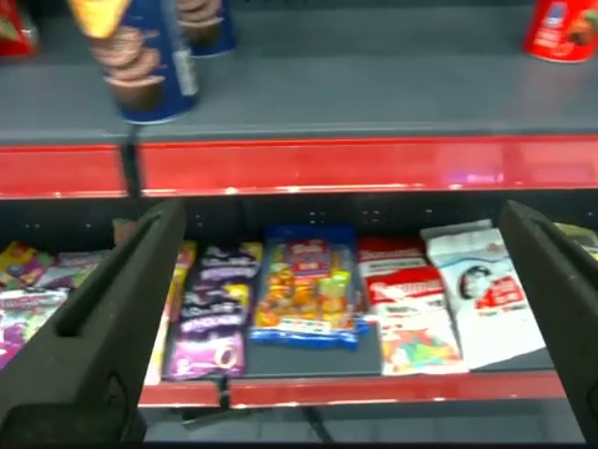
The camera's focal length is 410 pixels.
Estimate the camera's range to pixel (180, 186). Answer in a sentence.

Its depth is about 30.9 cm.

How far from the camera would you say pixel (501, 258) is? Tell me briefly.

Looks like 66.3 cm.

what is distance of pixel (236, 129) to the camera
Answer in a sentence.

I'd estimate 30.4 cm.

